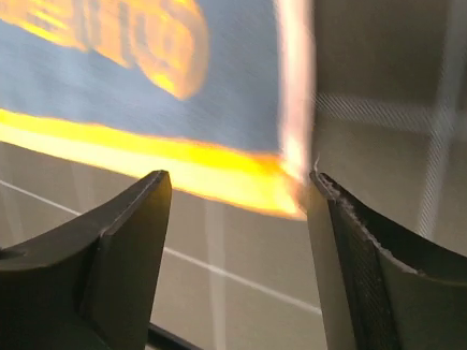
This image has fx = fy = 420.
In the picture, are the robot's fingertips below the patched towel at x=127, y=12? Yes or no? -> yes
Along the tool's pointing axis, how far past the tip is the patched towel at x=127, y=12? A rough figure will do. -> 10 centimeters
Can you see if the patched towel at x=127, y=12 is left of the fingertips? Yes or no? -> yes
